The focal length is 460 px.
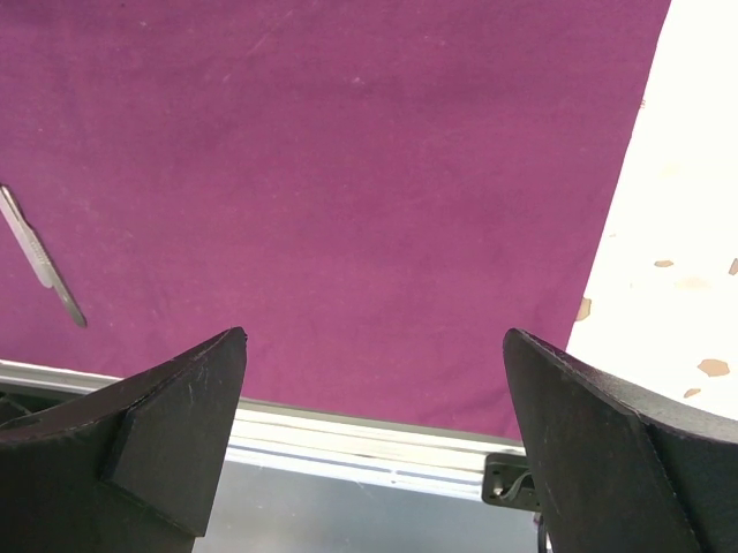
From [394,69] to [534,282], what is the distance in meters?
0.150

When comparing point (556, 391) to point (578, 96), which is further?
point (578, 96)

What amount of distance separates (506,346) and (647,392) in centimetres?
5.6

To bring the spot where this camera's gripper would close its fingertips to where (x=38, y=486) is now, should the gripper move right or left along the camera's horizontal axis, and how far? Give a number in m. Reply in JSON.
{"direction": "left", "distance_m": 0.043}

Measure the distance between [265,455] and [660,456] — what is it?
46.2cm

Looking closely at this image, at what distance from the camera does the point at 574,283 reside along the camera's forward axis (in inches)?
10.91

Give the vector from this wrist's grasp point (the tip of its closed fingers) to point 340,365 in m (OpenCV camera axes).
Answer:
(-0.029, 0.048, 0.214)

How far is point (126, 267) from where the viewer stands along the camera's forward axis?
1.140ft

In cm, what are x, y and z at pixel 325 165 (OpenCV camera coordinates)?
(-3.0, -6.9, 26.3)

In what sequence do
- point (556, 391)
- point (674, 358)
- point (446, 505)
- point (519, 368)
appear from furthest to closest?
point (446, 505) → point (674, 358) → point (519, 368) → point (556, 391)

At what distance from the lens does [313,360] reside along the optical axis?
366 mm

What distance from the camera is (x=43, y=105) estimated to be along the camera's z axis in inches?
10.90

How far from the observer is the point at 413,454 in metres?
0.420

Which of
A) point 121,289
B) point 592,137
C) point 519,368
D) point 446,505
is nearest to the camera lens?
point 519,368

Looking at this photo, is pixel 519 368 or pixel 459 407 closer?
pixel 519 368

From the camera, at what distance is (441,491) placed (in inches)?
17.43

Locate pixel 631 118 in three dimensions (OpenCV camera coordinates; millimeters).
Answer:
(122, -80, 217)

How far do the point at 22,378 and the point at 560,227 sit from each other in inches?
21.80

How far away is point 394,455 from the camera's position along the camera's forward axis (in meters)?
0.428

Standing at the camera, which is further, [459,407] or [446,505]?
[446,505]

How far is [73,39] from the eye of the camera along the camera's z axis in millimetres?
249

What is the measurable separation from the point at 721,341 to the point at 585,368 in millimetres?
246

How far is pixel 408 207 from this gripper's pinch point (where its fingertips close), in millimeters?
136

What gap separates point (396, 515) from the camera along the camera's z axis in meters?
0.489

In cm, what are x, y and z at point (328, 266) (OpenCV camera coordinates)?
(-3.4, -1.1, 30.7)

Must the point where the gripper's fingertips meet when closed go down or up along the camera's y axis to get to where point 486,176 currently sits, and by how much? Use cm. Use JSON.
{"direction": "up", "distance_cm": 7.6}

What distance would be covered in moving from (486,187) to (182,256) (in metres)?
0.218
